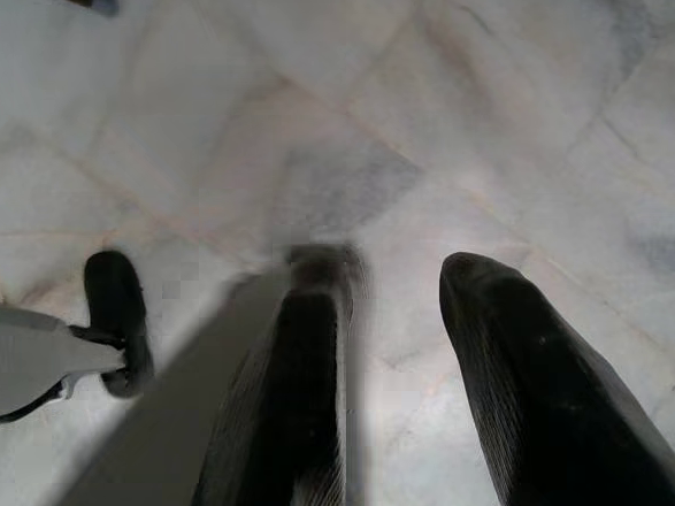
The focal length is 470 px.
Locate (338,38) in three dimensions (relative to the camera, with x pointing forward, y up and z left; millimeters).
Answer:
(593, 280, -1)

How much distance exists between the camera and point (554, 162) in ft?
1.952

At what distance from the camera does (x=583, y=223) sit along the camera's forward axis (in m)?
0.604

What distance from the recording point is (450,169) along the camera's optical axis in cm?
59.9

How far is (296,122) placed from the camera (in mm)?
605

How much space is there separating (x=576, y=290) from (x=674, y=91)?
0.288m

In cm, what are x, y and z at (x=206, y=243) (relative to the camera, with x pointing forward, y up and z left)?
(62.9, 1.3, 17.8)

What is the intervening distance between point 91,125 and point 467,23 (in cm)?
51.5

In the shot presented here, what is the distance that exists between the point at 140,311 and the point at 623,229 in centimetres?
66.0

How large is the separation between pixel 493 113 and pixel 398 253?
0.221 meters

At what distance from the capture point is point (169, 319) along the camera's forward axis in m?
0.639

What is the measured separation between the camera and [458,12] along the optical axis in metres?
0.585

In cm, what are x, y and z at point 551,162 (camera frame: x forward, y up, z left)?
(59.5, 11.8, -28.0)

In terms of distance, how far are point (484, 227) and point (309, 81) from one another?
300mm

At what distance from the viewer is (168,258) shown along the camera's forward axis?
0.632 metres

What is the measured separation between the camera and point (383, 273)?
0.618 m

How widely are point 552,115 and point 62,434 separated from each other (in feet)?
2.600

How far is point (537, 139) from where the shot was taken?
0.592 m
